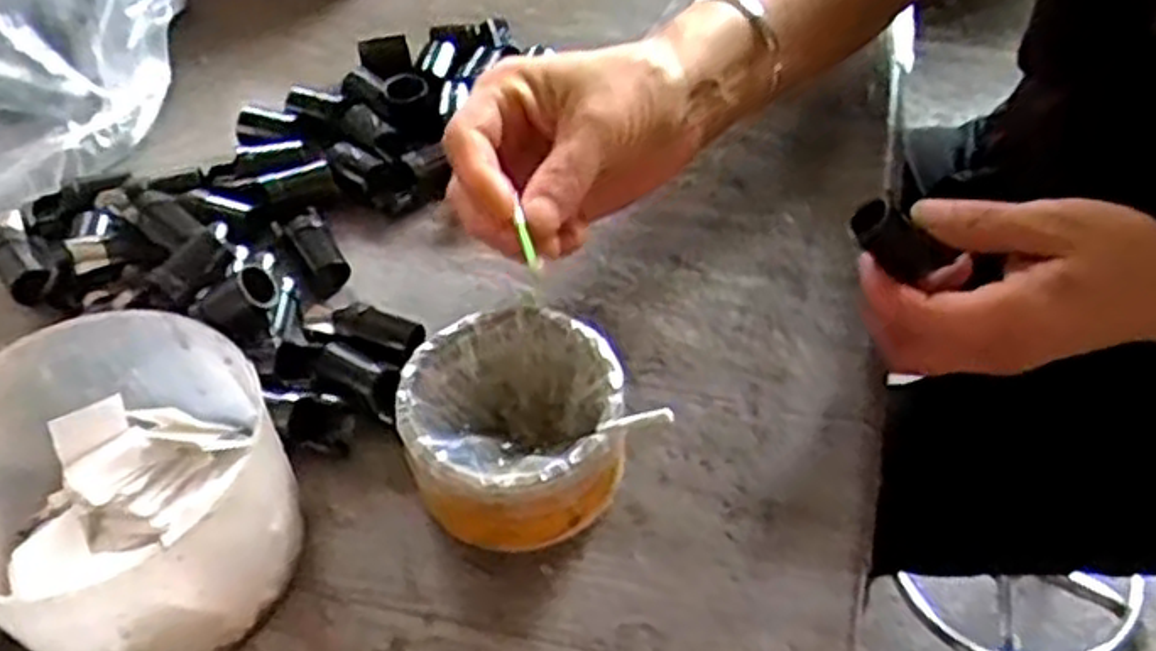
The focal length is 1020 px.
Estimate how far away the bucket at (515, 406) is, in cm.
41.2
